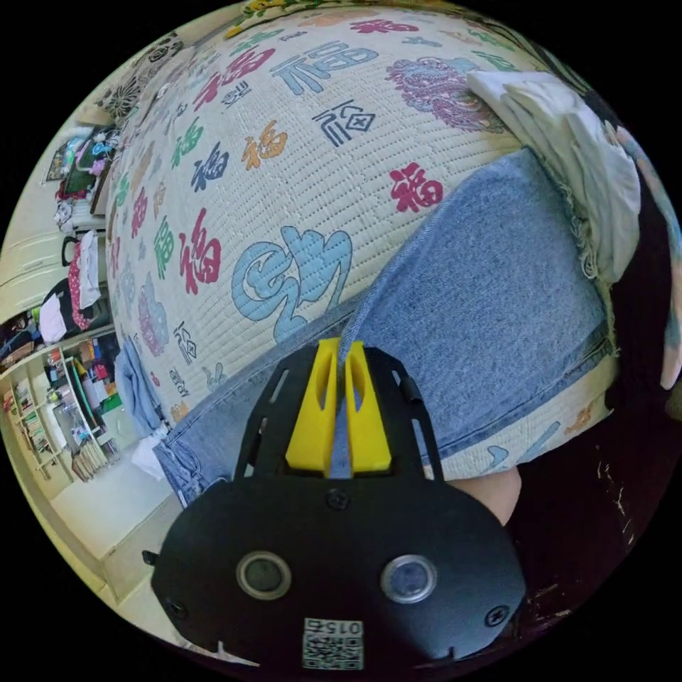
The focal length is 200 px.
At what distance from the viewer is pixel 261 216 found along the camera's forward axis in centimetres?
18.1

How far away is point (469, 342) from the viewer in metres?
0.154

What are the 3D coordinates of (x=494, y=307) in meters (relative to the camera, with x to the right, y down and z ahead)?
(0.132, -0.032, 0.140)

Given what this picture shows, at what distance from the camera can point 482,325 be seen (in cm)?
14.7

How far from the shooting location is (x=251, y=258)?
19.9cm

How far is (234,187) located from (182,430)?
0.503 m

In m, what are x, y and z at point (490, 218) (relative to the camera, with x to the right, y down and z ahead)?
(0.125, -0.106, 0.118)

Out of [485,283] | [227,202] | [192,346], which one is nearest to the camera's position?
[485,283]

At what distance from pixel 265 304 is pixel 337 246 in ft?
0.334

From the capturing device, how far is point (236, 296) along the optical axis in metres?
0.220

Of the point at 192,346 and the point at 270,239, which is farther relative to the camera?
the point at 192,346

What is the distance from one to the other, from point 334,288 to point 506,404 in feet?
0.688

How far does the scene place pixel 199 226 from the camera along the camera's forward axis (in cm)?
20.9

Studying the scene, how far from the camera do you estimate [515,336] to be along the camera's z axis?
13.8cm

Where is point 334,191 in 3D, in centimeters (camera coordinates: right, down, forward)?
(-0.5, -14.3, 15.4)

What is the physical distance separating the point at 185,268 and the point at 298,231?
0.687ft

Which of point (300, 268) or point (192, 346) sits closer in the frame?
point (300, 268)

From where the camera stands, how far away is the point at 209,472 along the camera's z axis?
0.373 meters

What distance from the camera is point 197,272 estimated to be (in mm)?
232

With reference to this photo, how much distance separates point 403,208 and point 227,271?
209 millimetres

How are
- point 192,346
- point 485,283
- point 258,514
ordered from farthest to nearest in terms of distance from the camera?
point 192,346
point 485,283
point 258,514

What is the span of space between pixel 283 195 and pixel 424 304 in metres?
0.177

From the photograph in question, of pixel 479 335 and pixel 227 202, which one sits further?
pixel 227 202
